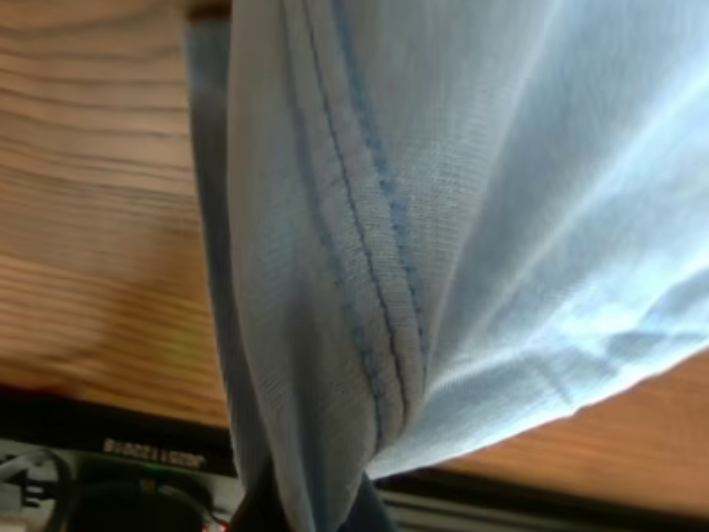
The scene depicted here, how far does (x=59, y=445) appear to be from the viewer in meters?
0.249

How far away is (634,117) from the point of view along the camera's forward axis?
0.185 m

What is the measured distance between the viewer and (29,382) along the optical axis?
10.25 inches

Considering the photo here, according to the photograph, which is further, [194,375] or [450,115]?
[194,375]

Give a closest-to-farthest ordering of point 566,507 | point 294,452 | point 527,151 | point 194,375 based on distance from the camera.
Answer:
point 294,452, point 527,151, point 194,375, point 566,507

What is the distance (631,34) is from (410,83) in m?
0.068

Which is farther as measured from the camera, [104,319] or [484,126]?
[104,319]

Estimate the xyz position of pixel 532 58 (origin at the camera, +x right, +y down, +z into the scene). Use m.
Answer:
(0.052, -0.061, 0.172)

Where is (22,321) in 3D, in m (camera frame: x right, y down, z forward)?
(-0.139, 0.023, 0.235)

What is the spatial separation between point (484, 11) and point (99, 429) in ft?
0.751

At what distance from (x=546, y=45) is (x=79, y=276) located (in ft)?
0.603

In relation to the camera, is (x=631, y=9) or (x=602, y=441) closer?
(x=631, y=9)

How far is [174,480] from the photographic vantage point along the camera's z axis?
0.850 feet

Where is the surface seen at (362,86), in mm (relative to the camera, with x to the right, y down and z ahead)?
(2, -49, 159)

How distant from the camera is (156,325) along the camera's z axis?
0.788 ft

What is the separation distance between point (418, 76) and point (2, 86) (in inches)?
4.95

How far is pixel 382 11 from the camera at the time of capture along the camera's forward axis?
157mm

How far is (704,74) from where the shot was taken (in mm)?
183

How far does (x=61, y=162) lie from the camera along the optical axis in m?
0.188

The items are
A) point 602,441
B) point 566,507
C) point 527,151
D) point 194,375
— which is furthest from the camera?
point 566,507

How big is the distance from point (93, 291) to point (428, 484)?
0.200 meters

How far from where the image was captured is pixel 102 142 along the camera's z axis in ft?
0.605
